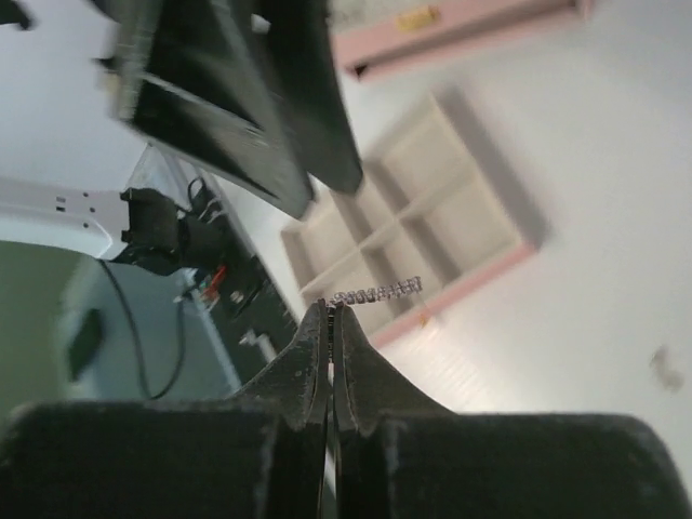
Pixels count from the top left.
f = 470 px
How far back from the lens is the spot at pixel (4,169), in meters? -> Close to 0.707 m.
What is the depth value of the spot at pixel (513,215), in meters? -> 0.379 m.
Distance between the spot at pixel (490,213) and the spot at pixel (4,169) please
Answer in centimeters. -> Close to 73.2 cm.
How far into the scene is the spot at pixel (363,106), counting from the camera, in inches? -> Estimated at 19.6 in.
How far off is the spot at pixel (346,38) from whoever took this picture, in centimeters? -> It's roughly 42.0 cm from the lens.
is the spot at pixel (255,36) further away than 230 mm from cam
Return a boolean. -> False
